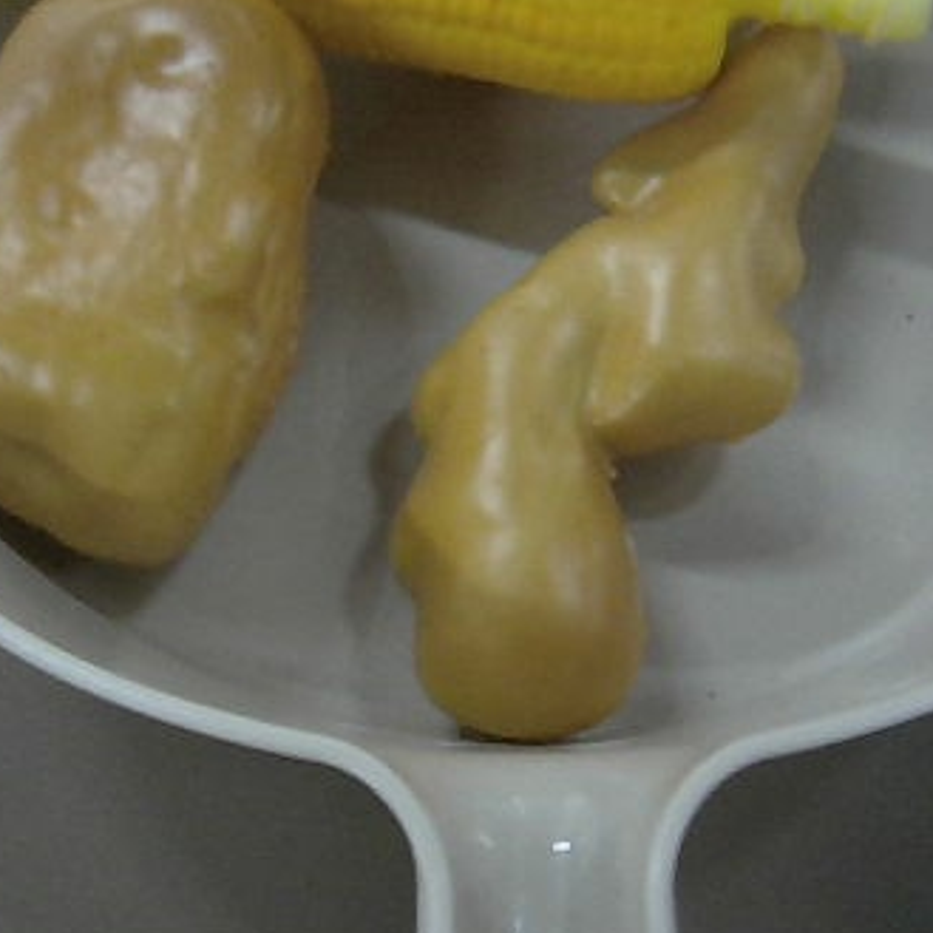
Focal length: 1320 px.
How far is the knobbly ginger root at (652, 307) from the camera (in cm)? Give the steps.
True size ≈ 12.7 cm
Endpoints: (434, 700), (807, 31)
Size in pixels = sqrt((807 - 434)^2 + (700 - 31)^2) = 766 px
Distance from the camera = focal length * true size / size in pixels = 1320 * 12.7 / 766 = 21.9 cm
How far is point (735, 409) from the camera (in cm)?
20.8
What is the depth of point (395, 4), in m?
0.206
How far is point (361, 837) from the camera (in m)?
0.222
